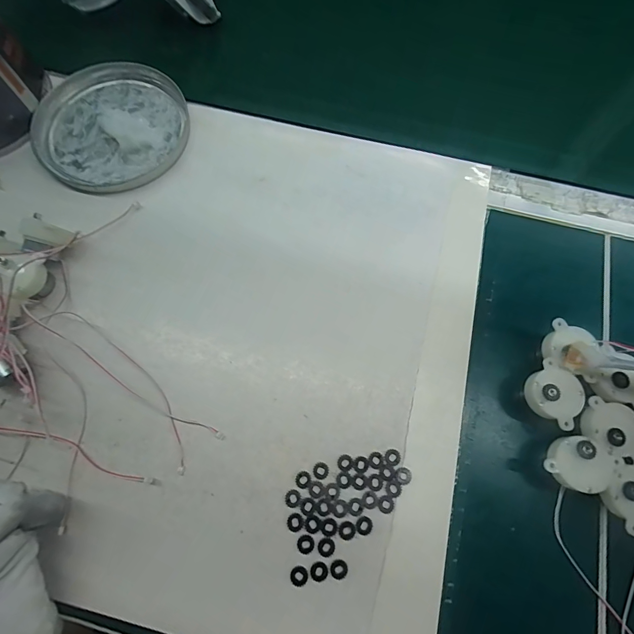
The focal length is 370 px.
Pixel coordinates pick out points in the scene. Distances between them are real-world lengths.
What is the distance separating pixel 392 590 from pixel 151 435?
0.180m

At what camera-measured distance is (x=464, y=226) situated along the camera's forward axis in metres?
0.301

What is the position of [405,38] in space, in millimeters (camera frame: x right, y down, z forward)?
(185, -579, 760)

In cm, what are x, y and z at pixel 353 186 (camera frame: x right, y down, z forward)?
(3.1, -11.4, 31.7)

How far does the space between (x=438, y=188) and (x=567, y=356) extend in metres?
0.166

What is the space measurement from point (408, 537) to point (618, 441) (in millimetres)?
140

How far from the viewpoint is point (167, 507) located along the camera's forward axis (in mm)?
230

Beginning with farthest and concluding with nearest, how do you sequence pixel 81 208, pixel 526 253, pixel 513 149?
pixel 513 149 > pixel 81 208 > pixel 526 253

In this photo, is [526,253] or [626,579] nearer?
[626,579]

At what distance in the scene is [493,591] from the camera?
0.735ft

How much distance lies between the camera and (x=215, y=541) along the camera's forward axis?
22.8 centimetres

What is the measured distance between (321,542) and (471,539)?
9.5 cm

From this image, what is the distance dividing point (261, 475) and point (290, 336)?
0.097 metres

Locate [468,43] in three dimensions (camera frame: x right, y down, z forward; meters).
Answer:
(0.319, -0.578, 0.772)

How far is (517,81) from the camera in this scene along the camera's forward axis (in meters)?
0.790

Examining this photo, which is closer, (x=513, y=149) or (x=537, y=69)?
(x=537, y=69)

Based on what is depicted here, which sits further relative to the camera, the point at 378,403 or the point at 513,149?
the point at 513,149

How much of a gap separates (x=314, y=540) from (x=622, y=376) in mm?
220

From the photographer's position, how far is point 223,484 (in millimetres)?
237

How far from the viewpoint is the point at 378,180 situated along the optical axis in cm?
31.7

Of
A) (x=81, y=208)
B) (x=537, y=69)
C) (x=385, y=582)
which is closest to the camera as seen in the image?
(x=385, y=582)

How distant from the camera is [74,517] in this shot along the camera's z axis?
226 mm

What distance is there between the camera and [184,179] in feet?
1.013
